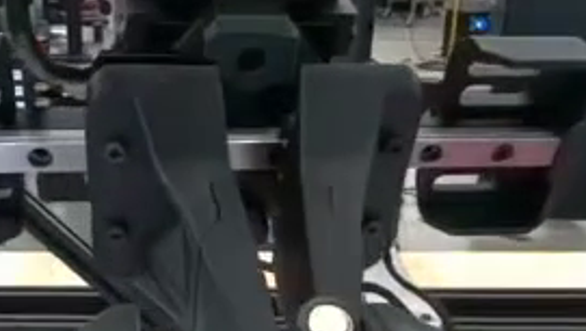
In camera coordinates, the spot at x=533, y=306 has a depth of 0.630 m.
The camera sees the spot at x=297, y=89 at a depth of 0.162 m.
Looking at the spot at x=169, y=146 and the spot at x=539, y=5, what sits nearer the lens is the spot at x=169, y=146.
